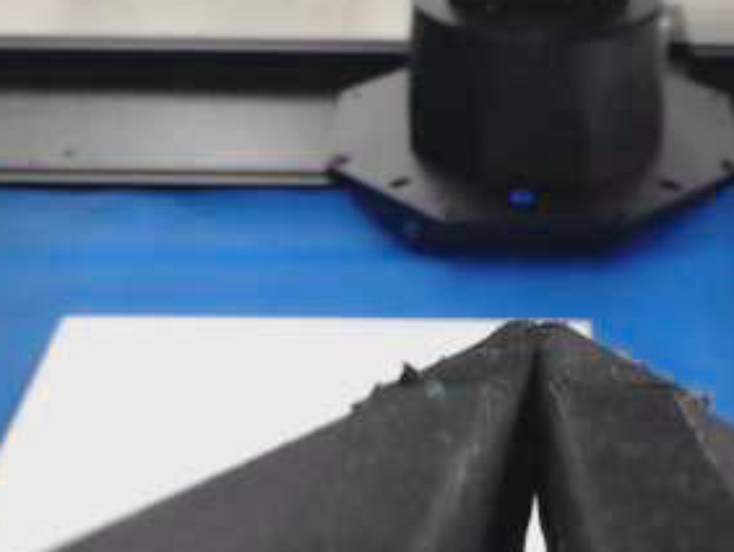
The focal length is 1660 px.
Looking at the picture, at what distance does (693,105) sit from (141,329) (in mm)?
302

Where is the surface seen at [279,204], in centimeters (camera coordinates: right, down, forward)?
(-4.0, -3.2, 77.9)

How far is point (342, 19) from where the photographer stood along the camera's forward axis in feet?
10.170

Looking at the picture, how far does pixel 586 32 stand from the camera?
0.712 m

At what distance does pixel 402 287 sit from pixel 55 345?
0.474ft

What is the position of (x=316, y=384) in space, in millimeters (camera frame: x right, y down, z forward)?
(-20, 43, 652)

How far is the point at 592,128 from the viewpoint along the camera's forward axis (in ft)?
2.403

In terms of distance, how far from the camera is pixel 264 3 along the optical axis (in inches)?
124.96

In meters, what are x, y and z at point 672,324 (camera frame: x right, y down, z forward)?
(0.127, 0.021, 0.685)

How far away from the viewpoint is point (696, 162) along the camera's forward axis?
76.5cm

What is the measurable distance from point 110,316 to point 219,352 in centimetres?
6.0

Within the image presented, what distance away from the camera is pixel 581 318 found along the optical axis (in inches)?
27.06

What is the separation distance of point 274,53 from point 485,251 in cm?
22.1

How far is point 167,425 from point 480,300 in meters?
0.553

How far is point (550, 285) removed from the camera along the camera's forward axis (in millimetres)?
712

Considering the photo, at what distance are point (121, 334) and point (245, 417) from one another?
0.263 feet

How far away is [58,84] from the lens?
0.909 meters

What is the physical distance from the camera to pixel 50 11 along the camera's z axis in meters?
3.159
